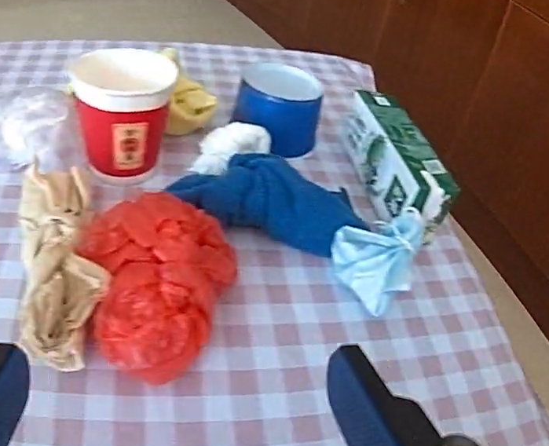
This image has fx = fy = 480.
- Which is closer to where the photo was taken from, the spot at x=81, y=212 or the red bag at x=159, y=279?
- the red bag at x=159, y=279
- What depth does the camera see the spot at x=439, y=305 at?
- 0.311 m
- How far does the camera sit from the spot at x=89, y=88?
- 0.270 m
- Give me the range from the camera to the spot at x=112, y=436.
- 0.200 m
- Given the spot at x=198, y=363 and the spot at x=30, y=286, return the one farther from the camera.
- the spot at x=198, y=363
